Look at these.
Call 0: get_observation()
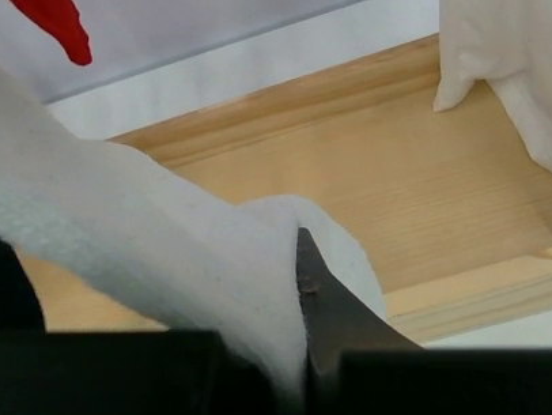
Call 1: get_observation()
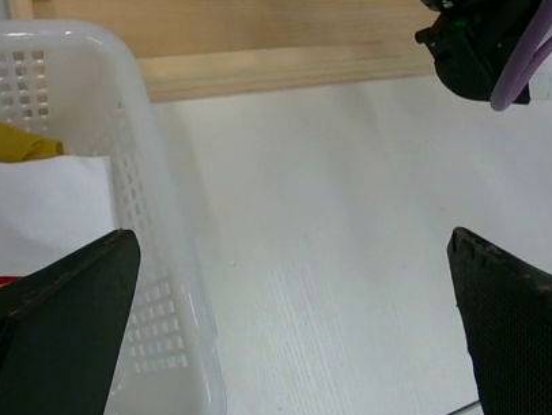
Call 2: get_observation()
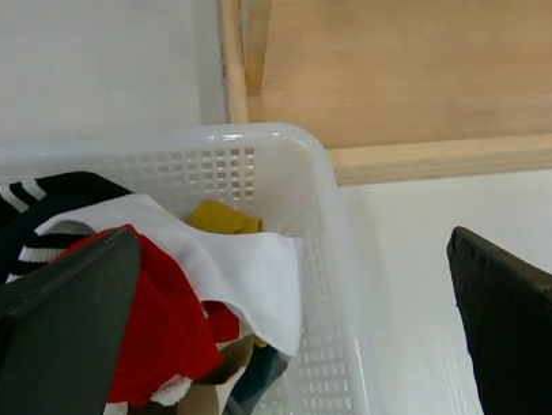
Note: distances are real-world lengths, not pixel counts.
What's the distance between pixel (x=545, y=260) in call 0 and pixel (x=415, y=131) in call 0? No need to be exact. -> Roughly 18 cm.
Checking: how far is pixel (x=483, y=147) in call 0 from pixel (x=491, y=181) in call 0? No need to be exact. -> Roughly 3 cm.
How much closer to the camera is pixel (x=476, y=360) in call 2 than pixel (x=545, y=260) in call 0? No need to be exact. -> 18 cm.
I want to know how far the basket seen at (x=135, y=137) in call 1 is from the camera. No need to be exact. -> Roughly 31 cm.
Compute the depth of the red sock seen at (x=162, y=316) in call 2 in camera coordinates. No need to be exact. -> Roughly 30 cm.
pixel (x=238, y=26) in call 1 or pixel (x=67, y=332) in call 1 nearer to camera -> Pixel (x=67, y=332) in call 1.
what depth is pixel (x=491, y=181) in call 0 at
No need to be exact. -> Roughly 40 cm.
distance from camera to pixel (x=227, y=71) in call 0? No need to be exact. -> Roughly 58 cm.
